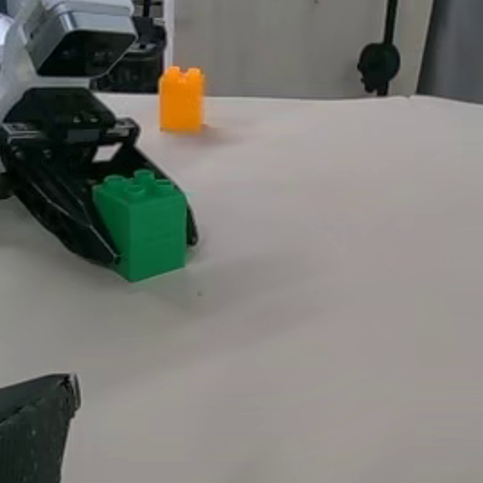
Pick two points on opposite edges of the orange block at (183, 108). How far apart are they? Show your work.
True span: about 4.3 cm
Edges: (183, 72), (183, 131)
Apparent span = 131 - 72 = 59 px
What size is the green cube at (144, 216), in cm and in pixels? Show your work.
True span: about 4.7 cm
Edges: (133, 177), (161, 273)
Apparent span = sqrt((161 - 133)^2 + (273 - 177)^2) = 100 px
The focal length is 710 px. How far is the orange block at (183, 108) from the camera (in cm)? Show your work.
Depth = focal length * true span / apparent span = 710 * 4.3 / 59 = 51.7 cm
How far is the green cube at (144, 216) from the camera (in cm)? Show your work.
Depth = focal length * true span / apparent span = 710 * 4.7 / 100 = 33.4 cm
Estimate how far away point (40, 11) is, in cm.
33.1
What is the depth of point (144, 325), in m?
0.303
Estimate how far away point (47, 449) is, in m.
0.089
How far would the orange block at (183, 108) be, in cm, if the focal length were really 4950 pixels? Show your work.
Depth = focal length * true span / apparent span = 4950 * 4.3 / 59 = 360.8 cm
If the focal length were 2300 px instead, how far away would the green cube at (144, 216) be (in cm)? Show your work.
Depth = focal length * true span / apparent span = 2300 * 4.7 / 100 = 108.1 cm
